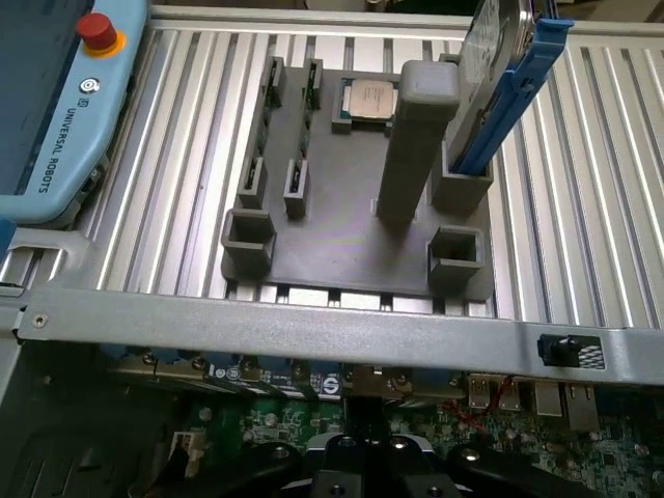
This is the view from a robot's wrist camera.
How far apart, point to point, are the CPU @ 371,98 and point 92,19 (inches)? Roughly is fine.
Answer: 10in or so.
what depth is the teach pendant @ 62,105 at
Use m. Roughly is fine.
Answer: Close to 0.33m.
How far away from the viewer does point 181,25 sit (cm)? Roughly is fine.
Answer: Point 181,25 sits about 43cm away.
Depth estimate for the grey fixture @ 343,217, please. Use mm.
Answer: 334mm, roughly.
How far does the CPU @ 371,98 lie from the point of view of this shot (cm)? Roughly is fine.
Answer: The depth is 37cm.
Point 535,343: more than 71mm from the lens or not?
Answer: yes
